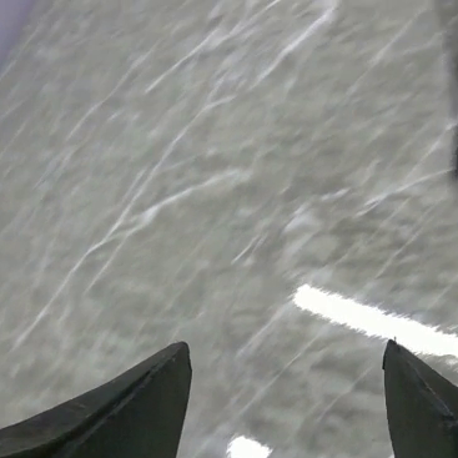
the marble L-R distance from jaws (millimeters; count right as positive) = -59
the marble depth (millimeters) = 355
